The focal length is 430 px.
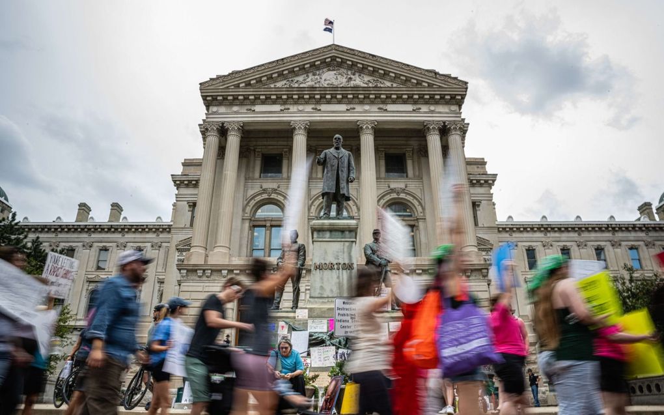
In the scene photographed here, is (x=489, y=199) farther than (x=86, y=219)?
No

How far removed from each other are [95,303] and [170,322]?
6.08ft

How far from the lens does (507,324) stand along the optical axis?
488 centimetres

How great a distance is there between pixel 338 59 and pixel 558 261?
105 feet

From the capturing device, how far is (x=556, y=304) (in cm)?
381

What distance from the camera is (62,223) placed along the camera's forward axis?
46.6 metres

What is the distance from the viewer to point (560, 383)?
12.1 feet

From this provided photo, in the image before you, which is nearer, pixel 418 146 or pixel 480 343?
pixel 480 343

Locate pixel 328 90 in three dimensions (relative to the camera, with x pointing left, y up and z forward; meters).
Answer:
(0.27, 8.66, 32.19)

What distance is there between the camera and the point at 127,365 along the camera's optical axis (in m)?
4.16

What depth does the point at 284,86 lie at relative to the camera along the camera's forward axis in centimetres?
3275

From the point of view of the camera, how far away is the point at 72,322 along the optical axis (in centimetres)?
4119

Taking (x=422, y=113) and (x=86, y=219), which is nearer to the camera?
(x=422, y=113)

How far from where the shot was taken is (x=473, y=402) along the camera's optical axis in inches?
140

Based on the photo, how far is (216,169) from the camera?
32.9 meters

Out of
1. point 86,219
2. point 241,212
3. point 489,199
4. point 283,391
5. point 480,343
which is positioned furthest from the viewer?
point 86,219

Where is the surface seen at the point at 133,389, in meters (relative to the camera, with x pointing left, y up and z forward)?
(3.99, -3.66, 8.73)

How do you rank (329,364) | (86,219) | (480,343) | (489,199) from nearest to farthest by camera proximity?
(480,343)
(329,364)
(489,199)
(86,219)

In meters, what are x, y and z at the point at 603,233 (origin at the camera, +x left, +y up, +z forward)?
(-28.48, -2.73, 45.41)

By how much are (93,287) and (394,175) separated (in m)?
32.6

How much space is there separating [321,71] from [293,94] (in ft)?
11.1

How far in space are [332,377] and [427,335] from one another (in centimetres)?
534

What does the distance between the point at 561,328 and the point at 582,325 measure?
0.54 feet
